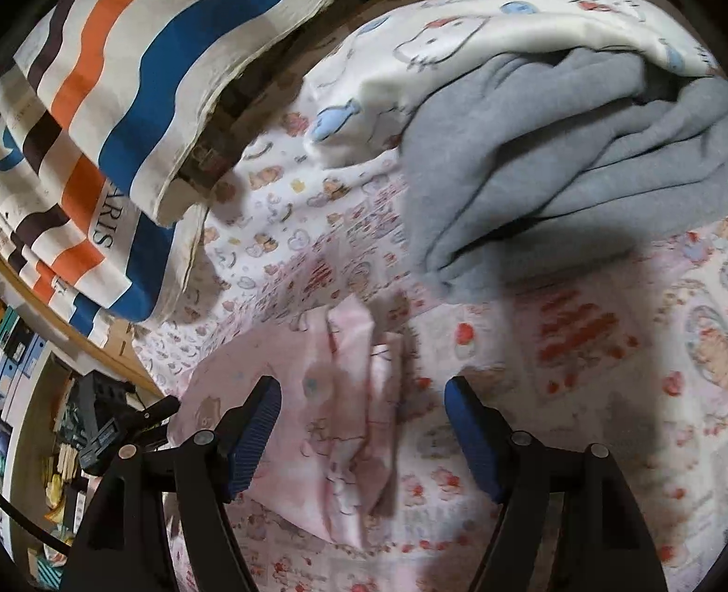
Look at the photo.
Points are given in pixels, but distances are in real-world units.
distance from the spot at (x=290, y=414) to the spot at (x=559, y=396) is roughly one hundred twenty-six millimetres
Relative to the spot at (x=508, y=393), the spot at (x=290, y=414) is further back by thirty-five millimetres.
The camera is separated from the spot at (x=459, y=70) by eighty-eight millimetres.
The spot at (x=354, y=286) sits two hundred thirty-two millimetres from the camera.
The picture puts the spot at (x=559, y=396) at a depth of eighty-six millimetres.
